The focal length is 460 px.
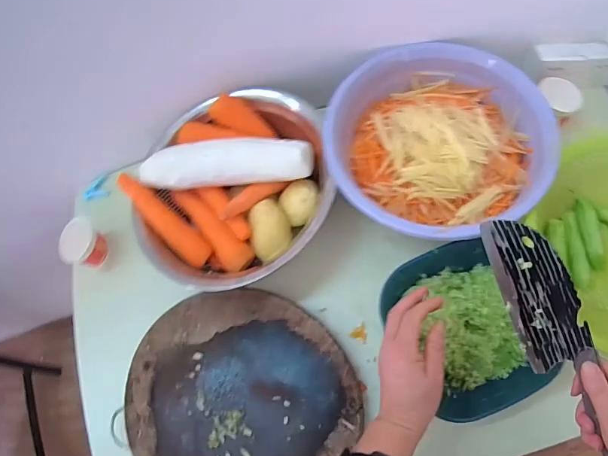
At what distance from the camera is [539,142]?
1.854 ft

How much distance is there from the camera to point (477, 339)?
54.4 centimetres

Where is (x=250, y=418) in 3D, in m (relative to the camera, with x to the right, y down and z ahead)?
(-0.078, 0.237, 0.555)

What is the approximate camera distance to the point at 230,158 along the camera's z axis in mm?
611

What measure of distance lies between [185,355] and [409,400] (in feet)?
1.078

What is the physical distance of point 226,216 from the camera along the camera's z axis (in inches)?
24.35

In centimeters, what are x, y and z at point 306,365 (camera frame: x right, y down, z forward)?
(0.0, 17.1, 56.6)

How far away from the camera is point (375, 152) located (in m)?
0.628

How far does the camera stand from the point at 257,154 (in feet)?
1.979

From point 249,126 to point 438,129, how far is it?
266 millimetres

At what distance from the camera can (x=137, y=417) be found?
1.914 ft

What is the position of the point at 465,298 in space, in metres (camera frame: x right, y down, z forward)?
(0.205, 0.089, 0.559)

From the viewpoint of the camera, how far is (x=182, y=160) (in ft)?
2.056

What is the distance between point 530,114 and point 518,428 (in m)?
0.446

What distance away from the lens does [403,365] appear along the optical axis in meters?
0.419
